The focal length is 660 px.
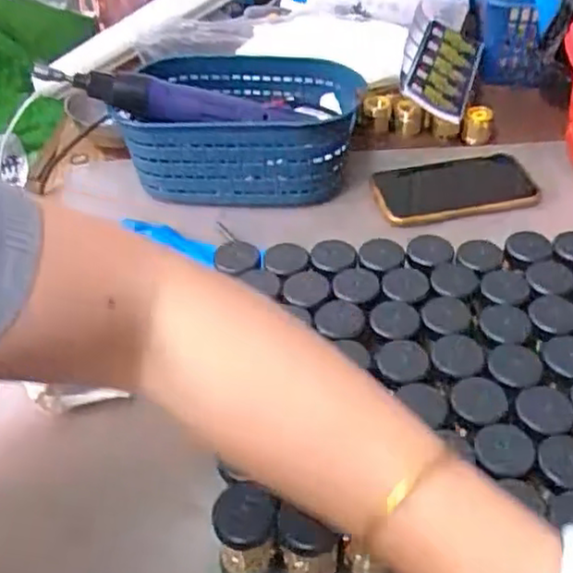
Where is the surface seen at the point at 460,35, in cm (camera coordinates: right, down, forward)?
(19.9, -28.6, 76.1)

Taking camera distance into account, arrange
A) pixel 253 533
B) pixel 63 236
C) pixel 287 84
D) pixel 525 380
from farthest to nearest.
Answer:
pixel 287 84 > pixel 525 380 > pixel 253 533 > pixel 63 236

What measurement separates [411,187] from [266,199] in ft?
0.534

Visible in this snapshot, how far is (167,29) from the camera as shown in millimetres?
674

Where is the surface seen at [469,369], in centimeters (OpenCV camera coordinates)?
(11.5, 5.2, 41.4)

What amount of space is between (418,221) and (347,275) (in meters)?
0.169

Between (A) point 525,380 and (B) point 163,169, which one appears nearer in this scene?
(A) point 525,380

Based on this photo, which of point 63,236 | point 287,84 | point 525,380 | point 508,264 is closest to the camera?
point 63,236

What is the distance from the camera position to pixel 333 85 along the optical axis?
0.679 metres

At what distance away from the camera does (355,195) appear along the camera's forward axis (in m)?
0.629

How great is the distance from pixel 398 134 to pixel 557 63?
0.179 meters

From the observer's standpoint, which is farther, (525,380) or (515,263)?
(515,263)

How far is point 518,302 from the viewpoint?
444 millimetres

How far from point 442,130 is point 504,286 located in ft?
0.910

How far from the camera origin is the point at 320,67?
665mm

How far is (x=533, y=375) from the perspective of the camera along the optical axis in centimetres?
40.8

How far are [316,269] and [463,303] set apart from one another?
107mm

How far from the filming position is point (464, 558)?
254 millimetres

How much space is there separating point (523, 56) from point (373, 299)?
423 mm

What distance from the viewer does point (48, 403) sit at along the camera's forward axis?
1.540 ft

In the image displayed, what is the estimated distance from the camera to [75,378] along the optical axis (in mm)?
284

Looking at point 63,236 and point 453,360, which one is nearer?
point 63,236

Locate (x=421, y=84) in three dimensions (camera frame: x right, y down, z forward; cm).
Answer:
(13.5, -20.0, 66.1)
